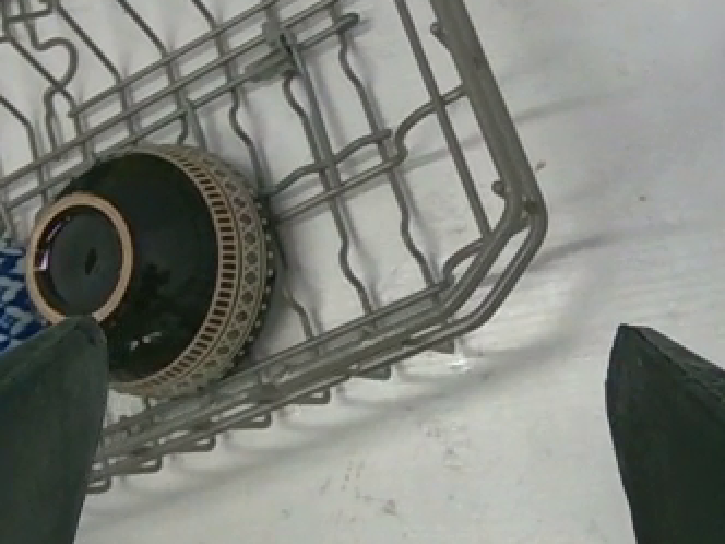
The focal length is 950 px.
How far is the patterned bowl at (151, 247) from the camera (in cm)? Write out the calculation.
Real size ≈ 9.9 cm
Opposite edges: (76, 179), (248, 351)
Size in the image = √((248 − 76)² + (351 − 179)²) = 243 px
Depth = focal length × real size ÷ size in the image = 950 × 9.9 ÷ 243 = 38.7 cm
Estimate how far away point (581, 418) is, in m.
0.361
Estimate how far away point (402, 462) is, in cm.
38.6
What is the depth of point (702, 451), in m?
0.107
